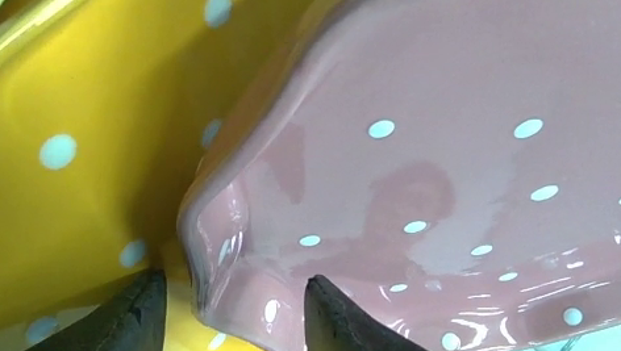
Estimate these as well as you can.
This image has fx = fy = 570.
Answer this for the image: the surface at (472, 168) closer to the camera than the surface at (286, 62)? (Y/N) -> N
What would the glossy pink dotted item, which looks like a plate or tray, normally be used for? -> It would normally be used for holding or serving food.
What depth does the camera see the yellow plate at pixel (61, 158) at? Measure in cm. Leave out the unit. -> 10.1
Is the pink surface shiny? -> Yes, it's shiny.
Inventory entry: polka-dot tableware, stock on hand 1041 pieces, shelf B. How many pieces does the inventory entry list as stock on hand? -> 1041 pieces
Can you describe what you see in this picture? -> Two dark gripper fingertips are at the edge of a shiny pink item with pale dots, which lies over a yellow item with similar dots.
